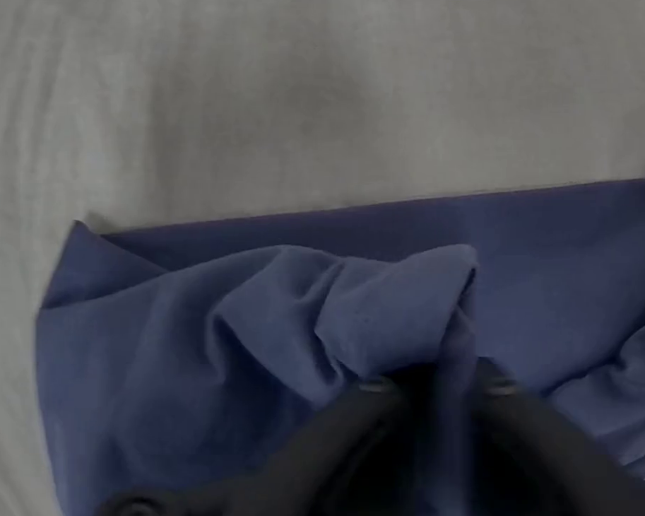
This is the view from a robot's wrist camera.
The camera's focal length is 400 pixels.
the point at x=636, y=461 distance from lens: 14.8 cm
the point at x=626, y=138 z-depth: 16.3 cm
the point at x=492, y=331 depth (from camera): 15.1 cm
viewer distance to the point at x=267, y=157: 16.3 cm
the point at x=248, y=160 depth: 16.3 cm
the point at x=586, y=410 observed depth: 14.5 cm
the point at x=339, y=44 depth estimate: 16.8 cm
